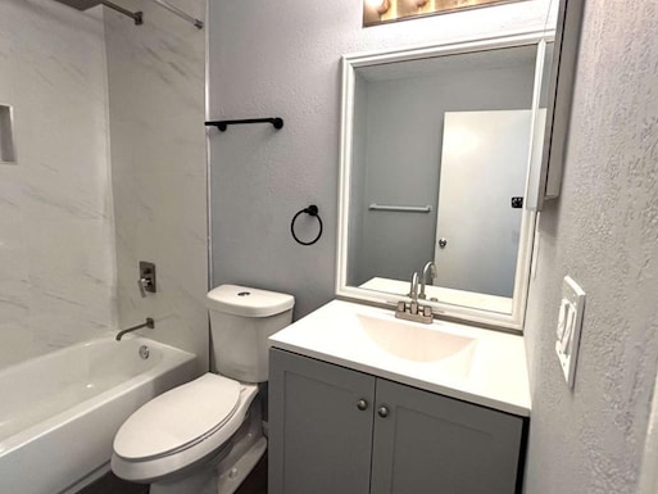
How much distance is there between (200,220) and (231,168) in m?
0.34

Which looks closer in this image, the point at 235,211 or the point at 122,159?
the point at 235,211

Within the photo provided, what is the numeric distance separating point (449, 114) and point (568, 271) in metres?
0.94

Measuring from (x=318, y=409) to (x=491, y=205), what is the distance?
945 millimetres

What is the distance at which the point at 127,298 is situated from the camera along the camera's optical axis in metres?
2.31

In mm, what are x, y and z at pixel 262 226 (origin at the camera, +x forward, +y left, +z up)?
(1760, 321, 104)

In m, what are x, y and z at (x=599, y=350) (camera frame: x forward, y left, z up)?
(0.36, -0.29, -0.11)

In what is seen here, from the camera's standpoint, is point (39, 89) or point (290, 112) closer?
point (290, 112)

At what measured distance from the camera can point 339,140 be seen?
150 cm

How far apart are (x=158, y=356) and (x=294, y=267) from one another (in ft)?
3.43

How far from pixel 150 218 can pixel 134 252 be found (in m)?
0.26

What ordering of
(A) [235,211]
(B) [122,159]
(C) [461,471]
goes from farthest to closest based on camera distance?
(B) [122,159]
(A) [235,211]
(C) [461,471]

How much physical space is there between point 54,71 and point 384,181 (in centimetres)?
185

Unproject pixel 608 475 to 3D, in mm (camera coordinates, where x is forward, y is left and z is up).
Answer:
(311, -260, -212)

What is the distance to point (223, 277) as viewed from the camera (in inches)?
75.6

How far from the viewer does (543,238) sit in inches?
34.9

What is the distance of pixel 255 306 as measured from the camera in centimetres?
158

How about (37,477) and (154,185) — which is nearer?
(37,477)

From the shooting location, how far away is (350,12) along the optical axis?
4.62 feet

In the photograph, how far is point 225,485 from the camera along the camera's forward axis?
5.42ft

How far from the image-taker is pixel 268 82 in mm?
1638

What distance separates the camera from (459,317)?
4.42 feet

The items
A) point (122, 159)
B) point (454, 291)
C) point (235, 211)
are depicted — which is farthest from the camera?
point (122, 159)
